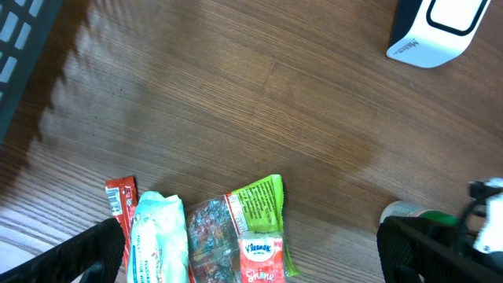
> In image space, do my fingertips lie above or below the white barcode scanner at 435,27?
below
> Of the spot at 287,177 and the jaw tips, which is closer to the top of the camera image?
the spot at 287,177
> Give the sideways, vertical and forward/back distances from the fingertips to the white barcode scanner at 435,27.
right 23.5 cm, up 6.2 cm, forward 28.4 cm
